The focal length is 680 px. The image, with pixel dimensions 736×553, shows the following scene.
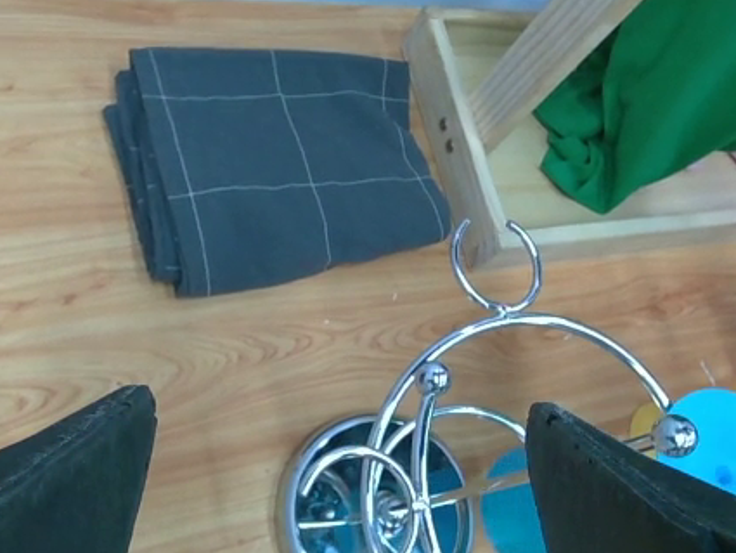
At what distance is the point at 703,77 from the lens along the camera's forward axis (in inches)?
21.25

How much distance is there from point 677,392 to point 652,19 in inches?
12.67

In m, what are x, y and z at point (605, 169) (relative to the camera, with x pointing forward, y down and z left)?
(0.647, -0.099, -0.221)

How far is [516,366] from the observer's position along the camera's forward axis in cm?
57.0

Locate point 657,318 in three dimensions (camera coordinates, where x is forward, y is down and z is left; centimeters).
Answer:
(64.8, 4.0, -27.3)

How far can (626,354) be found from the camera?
307 mm

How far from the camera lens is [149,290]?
1.580 feet

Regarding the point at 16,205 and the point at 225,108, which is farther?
the point at 225,108

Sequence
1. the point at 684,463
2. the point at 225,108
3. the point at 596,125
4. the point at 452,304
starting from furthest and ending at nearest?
the point at 596,125
the point at 452,304
the point at 225,108
the point at 684,463

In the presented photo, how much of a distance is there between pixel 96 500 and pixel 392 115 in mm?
517

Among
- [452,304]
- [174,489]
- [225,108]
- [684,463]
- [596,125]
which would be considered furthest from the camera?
[596,125]

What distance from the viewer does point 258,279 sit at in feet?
1.633

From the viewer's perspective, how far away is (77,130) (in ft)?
1.669

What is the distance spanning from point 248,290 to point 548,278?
27.6cm

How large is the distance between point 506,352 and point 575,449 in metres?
0.462

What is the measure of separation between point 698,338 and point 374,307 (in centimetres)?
33.4

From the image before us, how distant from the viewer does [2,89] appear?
0.500 metres

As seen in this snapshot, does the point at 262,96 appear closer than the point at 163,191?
No

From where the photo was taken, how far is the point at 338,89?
1.873 feet

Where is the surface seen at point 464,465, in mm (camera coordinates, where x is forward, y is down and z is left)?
(518, 146, -75)

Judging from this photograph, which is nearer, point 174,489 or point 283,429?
point 174,489

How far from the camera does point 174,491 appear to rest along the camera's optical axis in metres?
0.434

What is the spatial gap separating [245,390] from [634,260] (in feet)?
1.325
